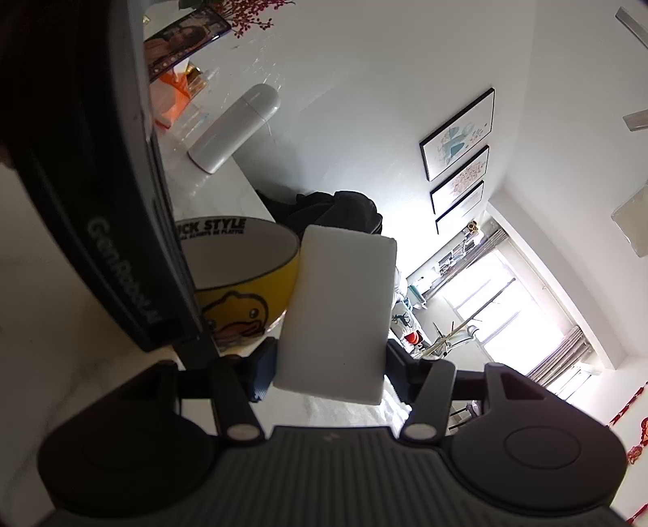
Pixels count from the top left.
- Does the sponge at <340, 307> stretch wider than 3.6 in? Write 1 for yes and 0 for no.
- 0
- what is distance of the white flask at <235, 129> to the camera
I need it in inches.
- 18.1 in or so.
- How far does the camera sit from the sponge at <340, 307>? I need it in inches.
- Roughly 5.7 in from the viewpoint.
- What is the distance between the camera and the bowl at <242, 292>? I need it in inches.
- Close to 5.6 in.
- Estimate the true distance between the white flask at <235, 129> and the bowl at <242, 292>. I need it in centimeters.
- roughly 42.3 cm
